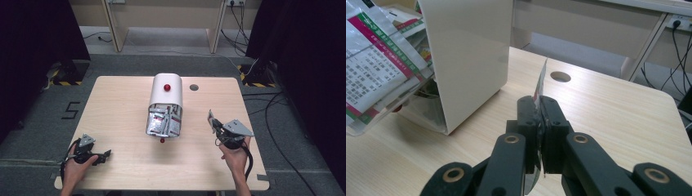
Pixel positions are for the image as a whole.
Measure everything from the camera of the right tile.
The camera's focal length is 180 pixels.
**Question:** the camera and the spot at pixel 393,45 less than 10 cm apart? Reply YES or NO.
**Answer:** NO

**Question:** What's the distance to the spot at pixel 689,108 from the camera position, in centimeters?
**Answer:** 115.4

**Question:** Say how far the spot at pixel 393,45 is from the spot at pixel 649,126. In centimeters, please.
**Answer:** 39.3

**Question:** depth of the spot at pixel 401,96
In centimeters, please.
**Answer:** 16.4

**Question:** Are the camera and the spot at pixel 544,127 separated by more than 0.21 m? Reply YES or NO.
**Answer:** NO

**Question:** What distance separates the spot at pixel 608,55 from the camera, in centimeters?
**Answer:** 210.2

